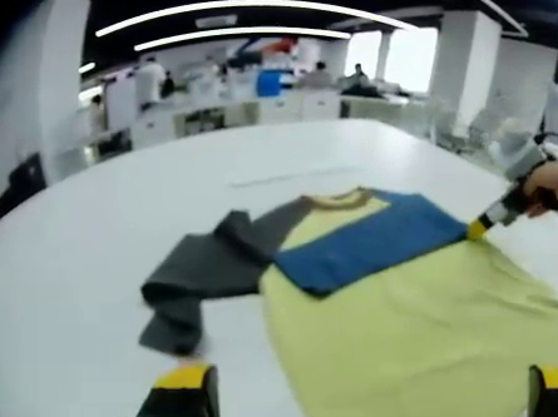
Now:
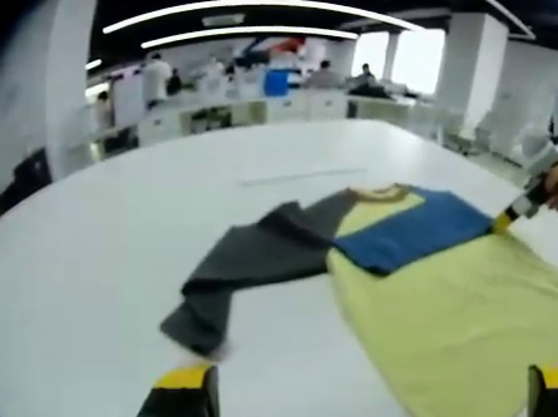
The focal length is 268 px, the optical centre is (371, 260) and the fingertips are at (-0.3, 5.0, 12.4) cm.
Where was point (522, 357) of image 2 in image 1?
[490, 389]
